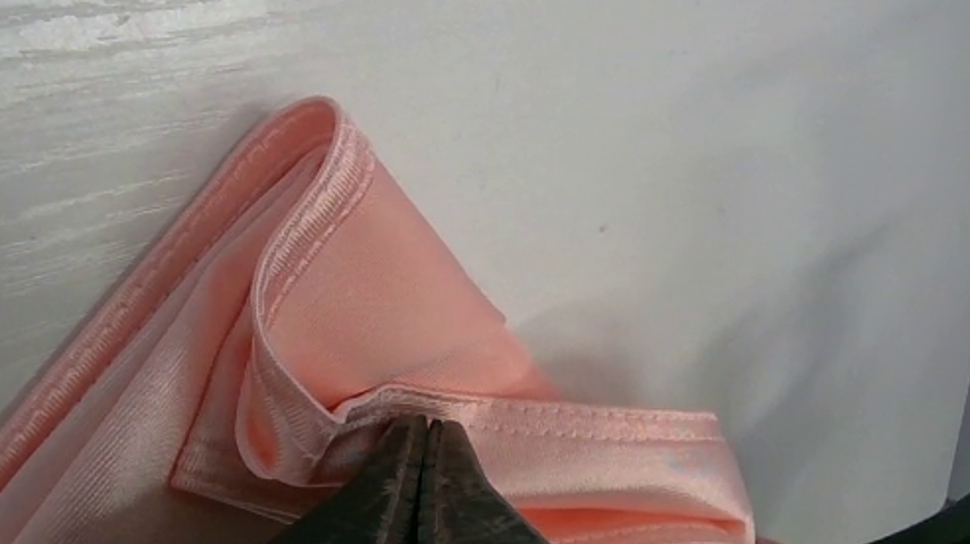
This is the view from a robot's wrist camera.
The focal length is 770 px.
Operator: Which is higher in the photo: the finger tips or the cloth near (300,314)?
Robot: the cloth near (300,314)
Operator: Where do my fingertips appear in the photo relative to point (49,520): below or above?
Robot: above
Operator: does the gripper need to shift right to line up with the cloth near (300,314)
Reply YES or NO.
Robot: NO
